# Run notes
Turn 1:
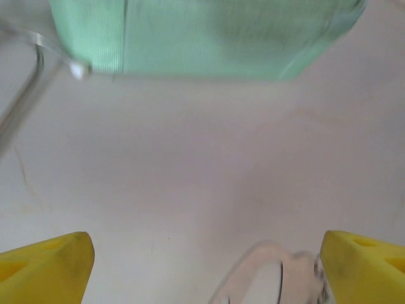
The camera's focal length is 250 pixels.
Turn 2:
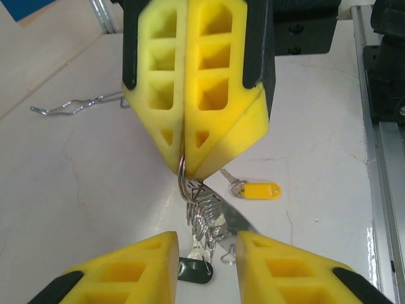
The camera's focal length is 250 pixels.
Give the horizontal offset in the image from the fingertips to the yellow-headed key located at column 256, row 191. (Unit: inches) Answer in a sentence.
For the fingers to line up with the yellow-headed key located at column 256, row 191, the hand should shift 2.4 inches to the right.

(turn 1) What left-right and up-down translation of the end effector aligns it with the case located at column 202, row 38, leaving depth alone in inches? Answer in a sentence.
To face the case located at column 202, row 38 head-on, the hand should translate 0.1 inches to the left and 2.7 inches up.

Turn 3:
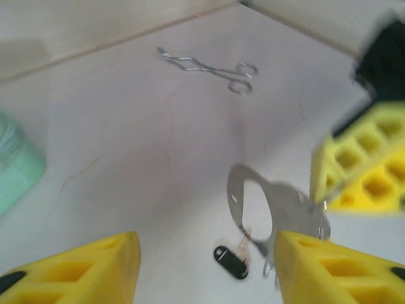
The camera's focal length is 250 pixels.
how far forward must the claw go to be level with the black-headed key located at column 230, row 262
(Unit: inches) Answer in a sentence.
Measured along the approach axis, the fingertips are short of the black-headed key located at column 230, row 262 by 5.8 inches.

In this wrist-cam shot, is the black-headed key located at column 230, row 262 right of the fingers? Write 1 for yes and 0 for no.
1

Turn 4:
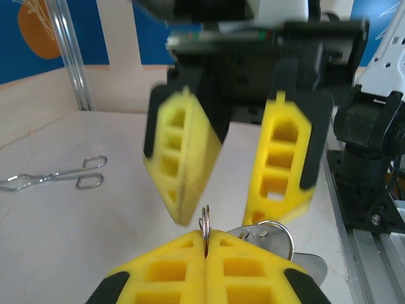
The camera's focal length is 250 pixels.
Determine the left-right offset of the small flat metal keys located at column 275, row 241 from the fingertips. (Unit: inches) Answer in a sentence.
For the fingers to line up with the small flat metal keys located at column 275, row 241, the hand should shift 1.1 inches to the right.

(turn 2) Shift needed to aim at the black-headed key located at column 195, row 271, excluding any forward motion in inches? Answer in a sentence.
To point right at the black-headed key located at column 195, row 271, I need to shift 0.4 inches to the left and 5.8 inches down.

